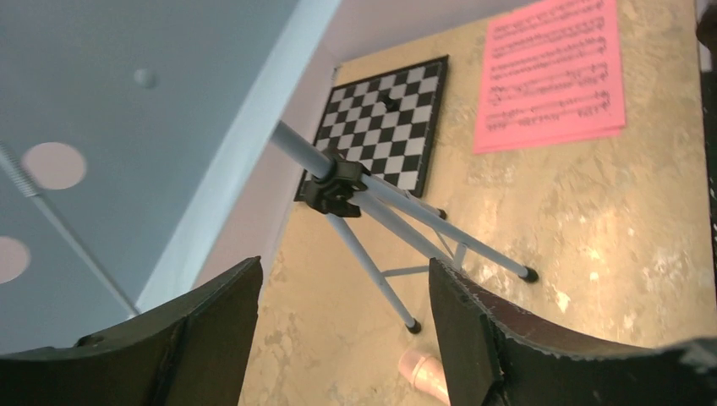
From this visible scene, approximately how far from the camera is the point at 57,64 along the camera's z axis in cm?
14.6

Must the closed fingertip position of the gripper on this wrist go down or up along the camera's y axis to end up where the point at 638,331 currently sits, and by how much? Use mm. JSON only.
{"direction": "down", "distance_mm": 115}

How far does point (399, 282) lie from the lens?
59.5 centimetres

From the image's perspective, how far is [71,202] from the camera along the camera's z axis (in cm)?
15.6

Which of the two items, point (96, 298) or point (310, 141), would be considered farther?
point (310, 141)

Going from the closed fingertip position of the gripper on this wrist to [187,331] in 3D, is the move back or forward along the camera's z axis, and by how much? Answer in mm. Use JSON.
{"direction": "back", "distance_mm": 65}

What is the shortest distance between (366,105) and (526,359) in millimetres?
785

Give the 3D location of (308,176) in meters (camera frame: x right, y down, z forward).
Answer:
(-0.126, -0.067, 0.815)

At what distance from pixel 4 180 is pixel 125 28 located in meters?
0.080

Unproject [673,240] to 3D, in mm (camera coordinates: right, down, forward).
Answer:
(357, 40, 414)

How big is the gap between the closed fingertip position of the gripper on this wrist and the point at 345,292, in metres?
0.516

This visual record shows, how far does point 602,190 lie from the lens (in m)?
0.480

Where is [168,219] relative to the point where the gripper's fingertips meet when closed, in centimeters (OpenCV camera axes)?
(-9.3, -1.7, 3.9)

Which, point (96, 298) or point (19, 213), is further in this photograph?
point (96, 298)

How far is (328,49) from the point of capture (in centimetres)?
97.6

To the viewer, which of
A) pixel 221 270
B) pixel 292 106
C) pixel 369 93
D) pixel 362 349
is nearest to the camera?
pixel 362 349

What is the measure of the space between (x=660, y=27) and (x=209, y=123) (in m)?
0.654

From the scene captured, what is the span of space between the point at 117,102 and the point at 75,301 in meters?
0.092

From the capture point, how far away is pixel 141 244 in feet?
0.588

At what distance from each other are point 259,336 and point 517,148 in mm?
590

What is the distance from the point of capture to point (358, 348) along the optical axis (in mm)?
585

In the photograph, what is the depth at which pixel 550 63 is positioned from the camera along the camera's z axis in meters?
0.607

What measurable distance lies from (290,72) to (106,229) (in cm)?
12.0

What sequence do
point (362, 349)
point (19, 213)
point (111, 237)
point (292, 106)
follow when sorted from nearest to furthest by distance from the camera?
point (19, 213)
point (111, 237)
point (362, 349)
point (292, 106)

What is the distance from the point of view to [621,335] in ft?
1.330

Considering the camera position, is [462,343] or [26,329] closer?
[462,343]

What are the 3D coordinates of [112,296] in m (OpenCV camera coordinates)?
(-0.122, 0.044, 0.174)
